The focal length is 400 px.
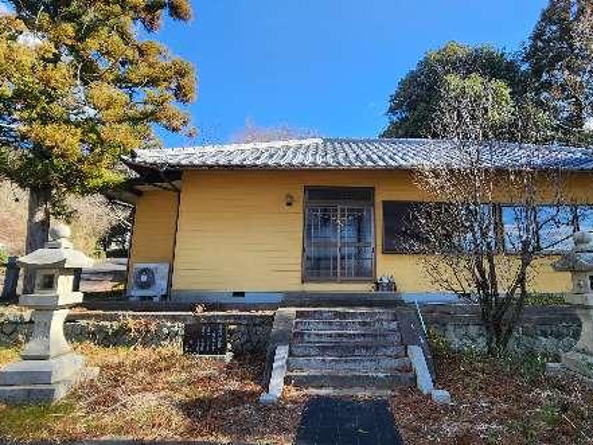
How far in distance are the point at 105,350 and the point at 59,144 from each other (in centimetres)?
427

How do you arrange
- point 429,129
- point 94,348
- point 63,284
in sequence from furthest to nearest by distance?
point 429,129 > point 94,348 > point 63,284

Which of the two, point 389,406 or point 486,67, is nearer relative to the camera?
point 389,406

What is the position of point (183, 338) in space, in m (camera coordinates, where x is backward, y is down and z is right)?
(-6.72, 1.84, -1.77)

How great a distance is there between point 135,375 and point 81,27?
28.7 ft

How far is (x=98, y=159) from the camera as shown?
29.4ft

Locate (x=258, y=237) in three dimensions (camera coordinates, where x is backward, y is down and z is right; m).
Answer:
(-9.78, 0.34, -0.85)

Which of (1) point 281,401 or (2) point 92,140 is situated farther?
(2) point 92,140

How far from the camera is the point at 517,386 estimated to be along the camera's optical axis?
4959 mm

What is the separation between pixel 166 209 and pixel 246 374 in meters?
6.38

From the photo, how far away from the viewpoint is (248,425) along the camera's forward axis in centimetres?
423

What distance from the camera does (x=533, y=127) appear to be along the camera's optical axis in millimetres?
7373

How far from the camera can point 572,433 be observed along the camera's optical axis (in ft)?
12.0

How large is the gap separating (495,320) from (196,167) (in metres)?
6.80

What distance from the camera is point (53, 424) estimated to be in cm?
439

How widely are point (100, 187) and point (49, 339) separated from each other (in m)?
4.98

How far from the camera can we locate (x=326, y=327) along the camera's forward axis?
659 cm

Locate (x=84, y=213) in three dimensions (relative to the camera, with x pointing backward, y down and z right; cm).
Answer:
(-2615, -62, -1293)

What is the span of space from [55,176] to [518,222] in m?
9.25

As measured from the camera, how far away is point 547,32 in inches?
833

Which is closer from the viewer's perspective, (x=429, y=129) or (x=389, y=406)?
(x=389, y=406)

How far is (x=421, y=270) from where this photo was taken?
926 cm

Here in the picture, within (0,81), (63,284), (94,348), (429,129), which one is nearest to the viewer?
(63,284)
